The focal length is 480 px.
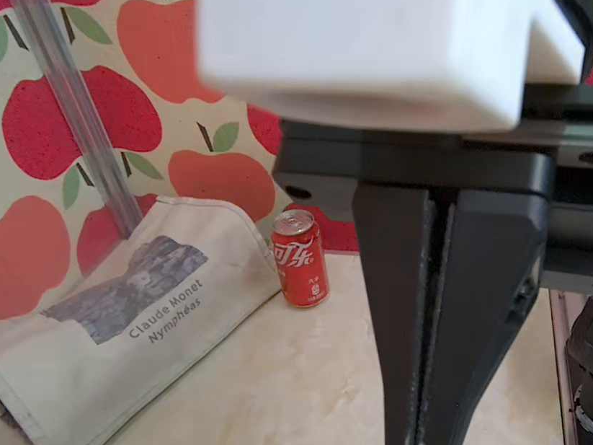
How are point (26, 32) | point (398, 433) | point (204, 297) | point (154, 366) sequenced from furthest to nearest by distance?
point (26, 32) > point (204, 297) > point (154, 366) > point (398, 433)

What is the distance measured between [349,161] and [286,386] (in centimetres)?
49.0

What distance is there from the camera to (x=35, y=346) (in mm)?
567

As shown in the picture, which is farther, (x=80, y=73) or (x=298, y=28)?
(x=80, y=73)

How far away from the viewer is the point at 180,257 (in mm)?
673

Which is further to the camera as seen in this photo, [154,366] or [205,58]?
[154,366]

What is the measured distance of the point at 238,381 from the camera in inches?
23.41

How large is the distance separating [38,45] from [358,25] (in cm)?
87.6

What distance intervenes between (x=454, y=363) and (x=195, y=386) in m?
0.543

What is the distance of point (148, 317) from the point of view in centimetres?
61.0

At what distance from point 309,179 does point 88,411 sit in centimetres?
52.1

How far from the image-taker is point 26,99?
0.812 metres

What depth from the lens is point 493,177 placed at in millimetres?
104

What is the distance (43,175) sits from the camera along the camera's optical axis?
83.3cm

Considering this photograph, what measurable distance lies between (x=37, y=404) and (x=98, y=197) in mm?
447

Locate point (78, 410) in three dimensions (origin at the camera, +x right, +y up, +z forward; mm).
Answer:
(-225, -192, 549)

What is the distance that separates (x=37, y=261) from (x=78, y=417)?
1.087 ft

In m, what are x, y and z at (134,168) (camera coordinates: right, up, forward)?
(-0.263, 0.077, 0.919)

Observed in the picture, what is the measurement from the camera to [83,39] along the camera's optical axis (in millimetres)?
822

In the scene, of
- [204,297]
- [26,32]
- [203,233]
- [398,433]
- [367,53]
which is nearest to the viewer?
[367,53]

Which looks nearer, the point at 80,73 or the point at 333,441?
the point at 333,441

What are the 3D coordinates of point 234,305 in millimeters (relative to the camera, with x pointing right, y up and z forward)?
(-78, -109, 674)

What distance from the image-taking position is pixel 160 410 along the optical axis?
1.909 ft
